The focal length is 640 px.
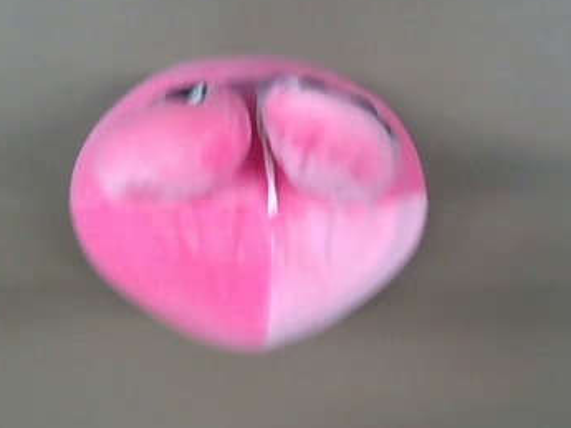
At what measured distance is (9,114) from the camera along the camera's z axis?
0.40m

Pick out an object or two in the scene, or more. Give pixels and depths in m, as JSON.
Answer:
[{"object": "toy", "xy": [252, 204], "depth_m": 0.261}]

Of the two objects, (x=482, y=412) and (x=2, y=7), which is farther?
(x=482, y=412)

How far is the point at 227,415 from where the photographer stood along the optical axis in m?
0.46

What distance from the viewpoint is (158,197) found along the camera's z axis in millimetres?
230

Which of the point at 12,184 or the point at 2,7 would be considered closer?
the point at 2,7

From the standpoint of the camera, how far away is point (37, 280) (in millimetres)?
428

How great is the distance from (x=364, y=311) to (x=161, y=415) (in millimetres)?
164

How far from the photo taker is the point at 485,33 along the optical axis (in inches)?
15.41

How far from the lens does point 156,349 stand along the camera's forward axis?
1.450 feet

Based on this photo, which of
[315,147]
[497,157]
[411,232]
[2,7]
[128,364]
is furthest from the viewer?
[128,364]

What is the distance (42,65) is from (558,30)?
1.026ft

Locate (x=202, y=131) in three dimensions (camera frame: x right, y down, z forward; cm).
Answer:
(-2.7, -2.7, 22.0)

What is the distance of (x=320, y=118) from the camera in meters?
0.22

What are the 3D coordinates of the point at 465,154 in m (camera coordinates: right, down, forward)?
(0.117, -0.038, 0.410)

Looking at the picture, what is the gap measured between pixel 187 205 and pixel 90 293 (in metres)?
0.19

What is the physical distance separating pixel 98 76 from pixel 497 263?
0.928ft

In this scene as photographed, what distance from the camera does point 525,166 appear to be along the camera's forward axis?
1.353 ft
